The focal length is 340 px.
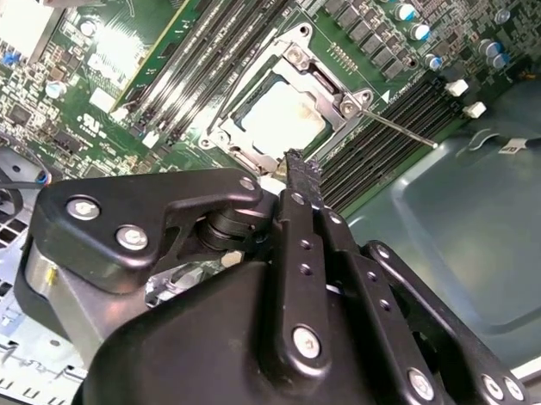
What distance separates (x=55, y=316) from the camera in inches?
3.00

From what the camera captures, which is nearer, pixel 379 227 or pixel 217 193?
pixel 217 193

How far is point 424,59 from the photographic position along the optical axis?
203 millimetres

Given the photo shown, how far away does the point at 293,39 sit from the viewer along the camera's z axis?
0.196 meters

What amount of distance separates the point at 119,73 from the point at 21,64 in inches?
2.31

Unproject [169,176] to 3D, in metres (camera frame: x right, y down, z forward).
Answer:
(-0.028, -0.007, 0.095)

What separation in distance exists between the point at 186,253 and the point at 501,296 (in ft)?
0.454

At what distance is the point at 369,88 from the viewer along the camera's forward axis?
0.212m

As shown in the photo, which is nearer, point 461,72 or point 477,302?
point 477,302

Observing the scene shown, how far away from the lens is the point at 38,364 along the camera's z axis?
23.1cm

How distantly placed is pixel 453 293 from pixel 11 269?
0.288 m

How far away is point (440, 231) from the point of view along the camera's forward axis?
196mm

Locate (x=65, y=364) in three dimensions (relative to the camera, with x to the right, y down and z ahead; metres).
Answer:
(-0.141, 0.111, 0.232)

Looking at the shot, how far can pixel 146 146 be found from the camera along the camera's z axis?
0.764 ft

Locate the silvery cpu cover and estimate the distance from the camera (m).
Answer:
(283, 117), 0.214 m

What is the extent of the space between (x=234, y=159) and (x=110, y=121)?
0.085 meters

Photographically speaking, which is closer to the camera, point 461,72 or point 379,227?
point 461,72

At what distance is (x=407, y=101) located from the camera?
21.5 cm
